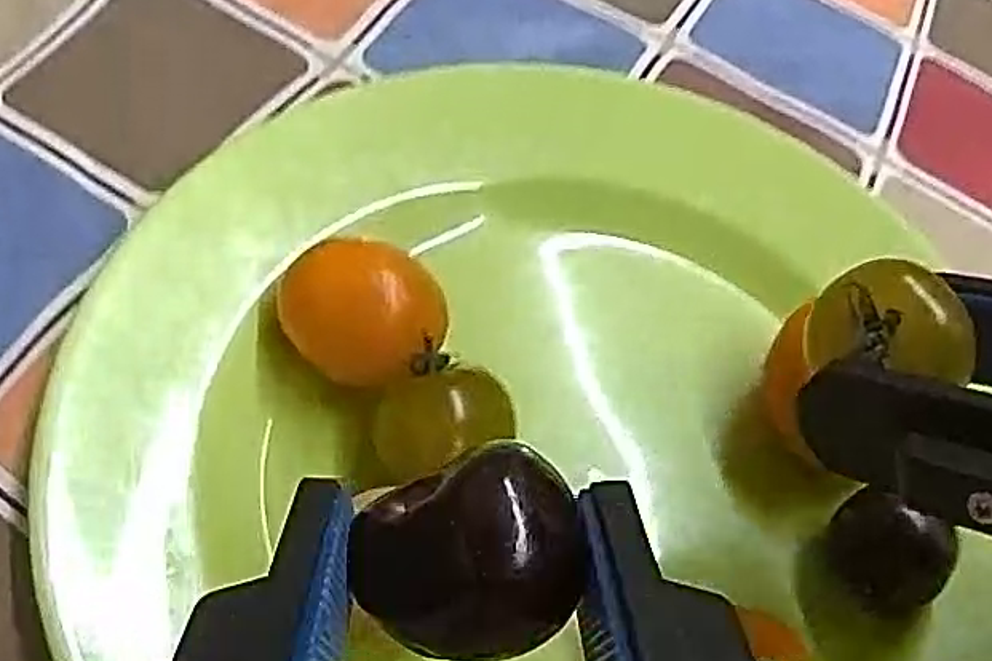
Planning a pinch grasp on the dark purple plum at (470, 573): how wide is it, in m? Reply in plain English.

The span of the dark purple plum at (470, 573) from edge to edge is 0.027 m.

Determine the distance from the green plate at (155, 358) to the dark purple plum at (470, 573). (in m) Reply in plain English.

Between the green plate at (155, 358) and the dark purple plum at (470, 573), the distance is 0.109 m.

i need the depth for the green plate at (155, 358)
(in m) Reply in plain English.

The depth of the green plate at (155, 358) is 0.191 m.

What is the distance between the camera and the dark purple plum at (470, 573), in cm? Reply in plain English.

Measured from the camera, the dark purple plum at (470, 573) is 10.4 cm away.

